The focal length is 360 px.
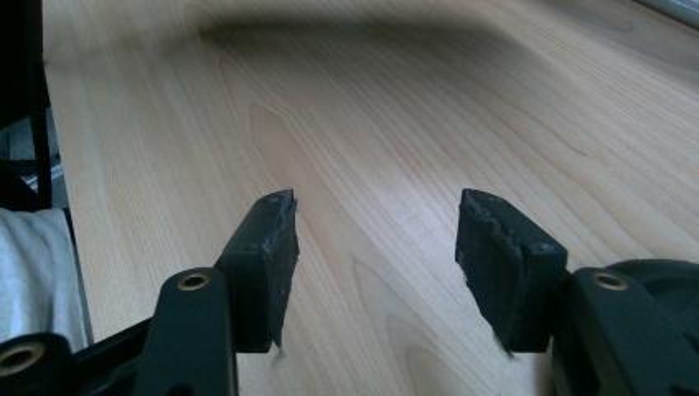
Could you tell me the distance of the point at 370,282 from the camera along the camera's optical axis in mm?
167

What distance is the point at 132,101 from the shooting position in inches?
10.03

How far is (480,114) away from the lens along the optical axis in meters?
0.205

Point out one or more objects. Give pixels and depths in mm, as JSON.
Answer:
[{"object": "slipper", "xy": [660, 279], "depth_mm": 130}]

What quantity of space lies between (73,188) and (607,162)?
30.6 cm

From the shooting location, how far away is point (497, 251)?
7.9 cm

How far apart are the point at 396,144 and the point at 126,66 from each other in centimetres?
22.4

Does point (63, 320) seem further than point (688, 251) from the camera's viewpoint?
Yes

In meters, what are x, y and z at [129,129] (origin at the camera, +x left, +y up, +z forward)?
(0.148, 0.046, 0.241)

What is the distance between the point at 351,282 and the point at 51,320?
0.162m

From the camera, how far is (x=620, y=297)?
0.204 ft

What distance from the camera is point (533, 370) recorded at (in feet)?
0.459

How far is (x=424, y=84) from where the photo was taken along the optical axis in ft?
0.728

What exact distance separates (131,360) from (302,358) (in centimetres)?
10.1

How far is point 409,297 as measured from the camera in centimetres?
16.1

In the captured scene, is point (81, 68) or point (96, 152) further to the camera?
point (81, 68)

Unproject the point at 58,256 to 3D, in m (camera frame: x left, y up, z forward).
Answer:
(0.175, -0.036, 0.214)

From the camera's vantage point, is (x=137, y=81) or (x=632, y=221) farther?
(x=137, y=81)
